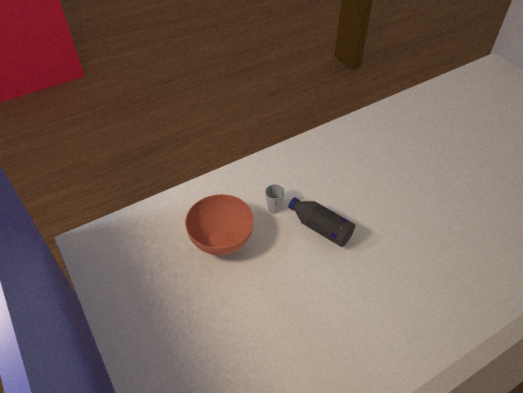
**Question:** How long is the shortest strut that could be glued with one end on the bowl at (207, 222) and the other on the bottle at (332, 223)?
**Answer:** About 10.6 cm.

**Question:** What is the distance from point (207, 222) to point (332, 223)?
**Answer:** About 28.7 cm.

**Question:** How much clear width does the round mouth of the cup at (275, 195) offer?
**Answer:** About 4.4 cm.

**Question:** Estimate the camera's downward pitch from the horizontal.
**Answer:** About 49 degrees.

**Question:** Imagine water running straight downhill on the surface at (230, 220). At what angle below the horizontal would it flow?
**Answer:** About 48 degrees.

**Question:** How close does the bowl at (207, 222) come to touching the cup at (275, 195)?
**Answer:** About 6.2 cm.

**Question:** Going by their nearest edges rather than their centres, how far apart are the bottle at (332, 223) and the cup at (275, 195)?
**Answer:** About 1.7 cm.

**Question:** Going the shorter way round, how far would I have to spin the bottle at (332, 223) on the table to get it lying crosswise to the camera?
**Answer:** About 38 degrees.

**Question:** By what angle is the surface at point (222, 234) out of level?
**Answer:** About 0 degrees.

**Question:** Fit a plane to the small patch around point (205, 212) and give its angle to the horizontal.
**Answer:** About 64 degrees.

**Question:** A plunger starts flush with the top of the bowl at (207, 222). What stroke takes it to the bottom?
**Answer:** About 7.7 cm.

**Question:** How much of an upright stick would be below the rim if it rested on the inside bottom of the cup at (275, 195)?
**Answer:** About 5.9 cm.

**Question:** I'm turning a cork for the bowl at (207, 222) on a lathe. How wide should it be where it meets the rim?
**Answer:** About 14.6 cm.

